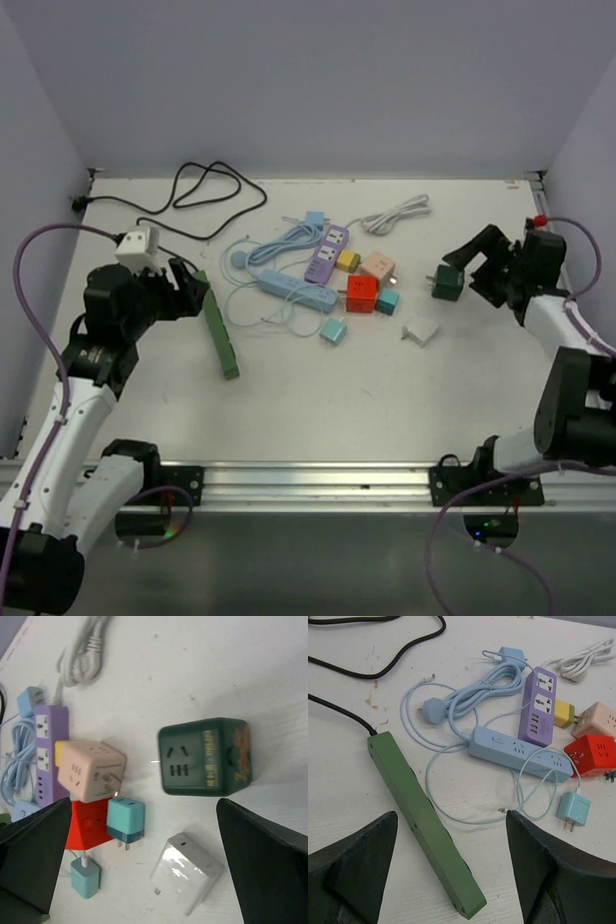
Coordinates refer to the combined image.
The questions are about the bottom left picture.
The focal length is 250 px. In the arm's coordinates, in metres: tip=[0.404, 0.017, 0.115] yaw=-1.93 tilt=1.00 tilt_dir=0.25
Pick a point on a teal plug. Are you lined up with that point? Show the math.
Teal plug: pixel (126, 820)
Spot straight below the gripper: (191, 791)
Gap right in the image ~ -0.102 m
Gap up in the image ~ -0.049 m
Image right, in the arm's axes = (cos(yaw), sin(yaw)) = (cos(-1.93), sin(-1.93)) = (-0.352, -0.936)
Image up, in the arm's axes = (-sin(yaw), cos(yaw)) = (0.936, -0.352)
Move = gap right * image right + gap up * image up = -0.102 * (-0.352, -0.936) + (-0.049) * (0.936, -0.352) = (-0.010, 0.113) m
Target = tip + move = (0.404, 0.017) + (-0.010, 0.113) = (0.394, 0.130) m
Distance to move = sqrt((-0.010)**2 + 0.113**2) = 0.113 m
Lined up (within 0.02 m)? 0.113 >= 0.02, so no
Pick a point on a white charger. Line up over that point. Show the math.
White charger: pixel (186, 871)
Spot straight below the gripper: (191, 791)
Gap right in the image ~ -0.023 m
Gap up in the image ~ -0.083 m
Image right, in the arm's axes = (cos(yaw), sin(yaw)) = (cos(-1.93), sin(-1.93)) = (-0.352, -0.936)
Image up, in the arm's axes = (-sin(yaw), cos(yaw)) = (0.936, -0.352)
Move = gap right * image right + gap up * image up = -0.023 * (-0.352, -0.936) + (-0.083) * (0.936, -0.352) = (-0.070, 0.051) m
Target = tip + move = (0.404, 0.017) + (-0.070, 0.051) = (0.334, 0.068) m
Distance to move = sqrt((-0.070)**2 + 0.051**2) = 0.087 m
Lined up already (within 0.02 m)? 0.087 >= 0.02, so no
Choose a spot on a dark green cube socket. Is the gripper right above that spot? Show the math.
Dark green cube socket: pixel (205, 757)
Spot straight below the gripper: (191, 791)
Gap right in the image ~ 0.012 m
Gap up in the image ~ 0.026 m
Image right, in the arm's axes = (cos(yaw), sin(yaw)) = (cos(-1.93), sin(-1.93)) = (-0.352, -0.936)
Image up, in the arm's axes = (-sin(yaw), cos(yaw)) = (0.936, -0.352)
Move = gap right * image right + gap up * image up = 0.012 * (-0.352, -0.936) + 0.026 * (0.936, -0.352) = (0.020, -0.020) m
Target = tip + move = (0.404, 0.017) + (0.020, -0.020) = (0.424, -0.003) m
Distance to move = sqrt(0.020**2 + (-0.020)**2) = 0.028 m
Lined up (within 0.02 m)? 0.028 >= 0.02, so no
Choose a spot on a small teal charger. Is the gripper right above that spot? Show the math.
Small teal charger: pixel (84, 877)
Spot straight below the gripper: (191, 791)
Gap right in the image ~ -0.184 m
Gap up in the image ~ -0.146 m
Image right, in the arm's axes = (cos(yaw), sin(yaw)) = (cos(-1.93), sin(-1.93)) = (-0.352, -0.936)
Image up, in the arm's axes = (-sin(yaw), cos(yaw)) = (0.936, -0.352)
Move = gap right * image right + gap up * image up = -0.184 * (-0.352, -0.936) + (-0.146) * (0.936, -0.352) = (-0.072, 0.224) m
Target = tip + move = (0.404, 0.017) + (-0.072, 0.224) = (0.332, 0.241) m
Distance to move = sqrt((-0.072)**2 + 0.224**2) = 0.235 m
Lined up (within 0.02 m)? 0.235 >= 0.02, so no
